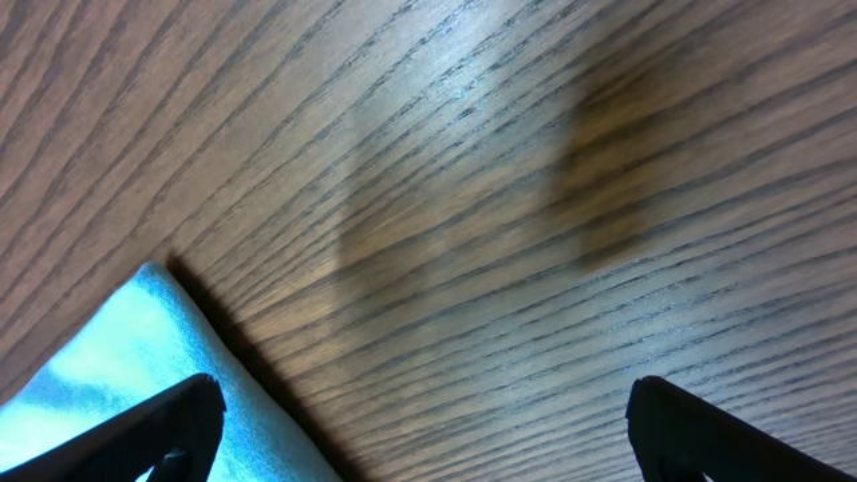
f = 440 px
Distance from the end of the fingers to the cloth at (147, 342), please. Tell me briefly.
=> That's about 0.108 m.
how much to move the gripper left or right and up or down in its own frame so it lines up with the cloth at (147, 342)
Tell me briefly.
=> You'd move 0.095 m left and 0.022 m down.
